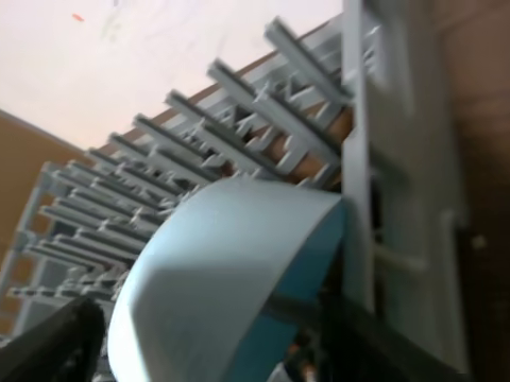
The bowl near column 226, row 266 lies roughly 15 mm from the fingertips.
